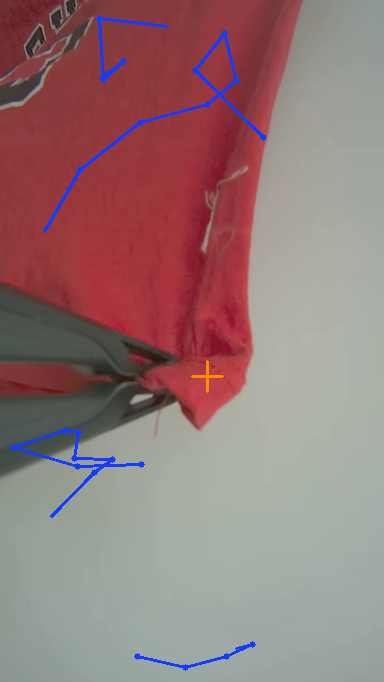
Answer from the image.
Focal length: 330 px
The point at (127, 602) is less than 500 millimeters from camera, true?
yep

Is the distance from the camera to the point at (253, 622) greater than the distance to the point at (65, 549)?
nope

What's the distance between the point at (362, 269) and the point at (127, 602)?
304 millimeters

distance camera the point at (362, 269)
230 millimeters

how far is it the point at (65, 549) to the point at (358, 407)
261 millimeters

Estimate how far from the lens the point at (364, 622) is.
194 millimeters

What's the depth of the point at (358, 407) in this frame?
214 millimeters

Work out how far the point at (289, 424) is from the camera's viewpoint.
223 millimeters

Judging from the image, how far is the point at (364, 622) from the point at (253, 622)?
74 millimeters

